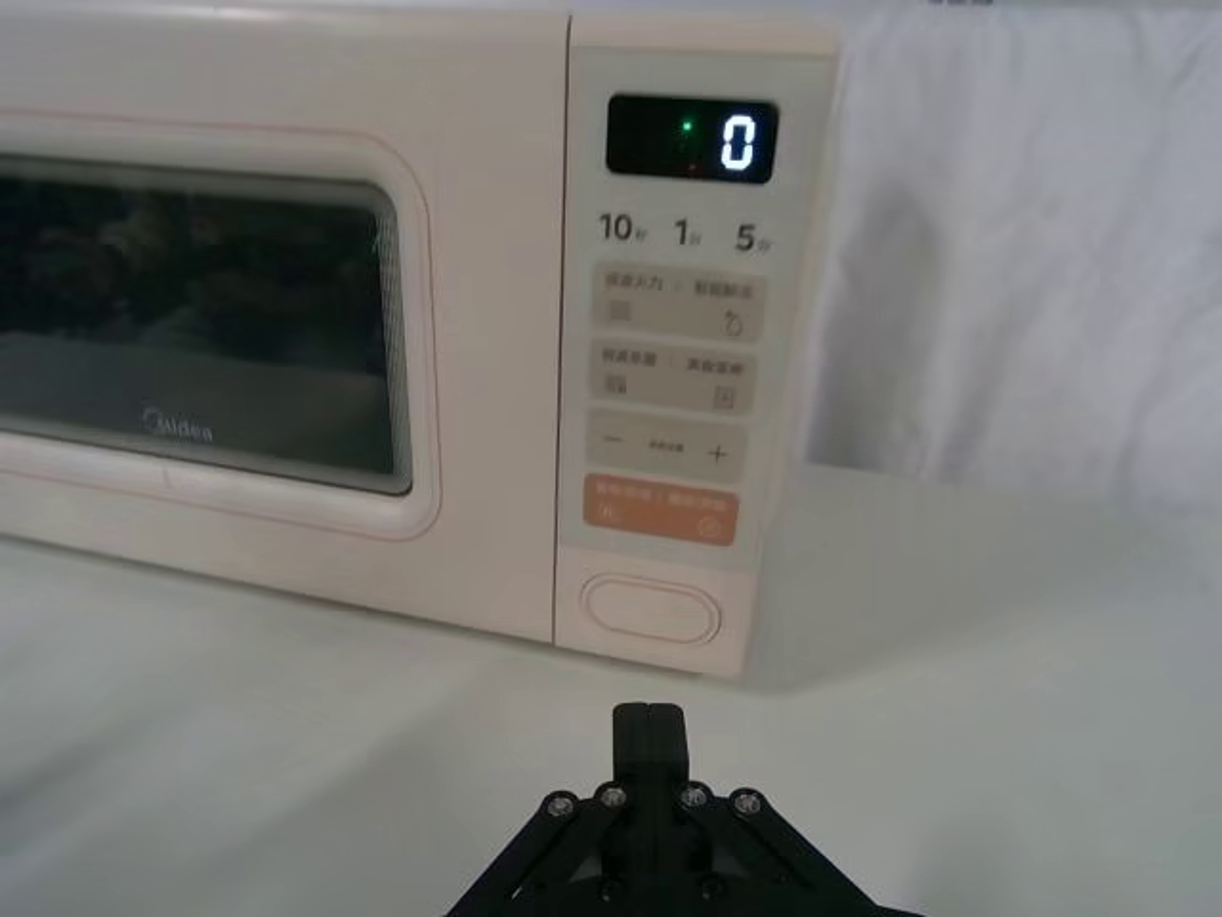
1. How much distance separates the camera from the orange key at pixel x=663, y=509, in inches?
approximately 11.3 in
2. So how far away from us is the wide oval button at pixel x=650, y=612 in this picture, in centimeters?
approximately 30.8 cm
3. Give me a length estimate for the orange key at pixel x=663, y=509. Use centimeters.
approximately 5.7 cm
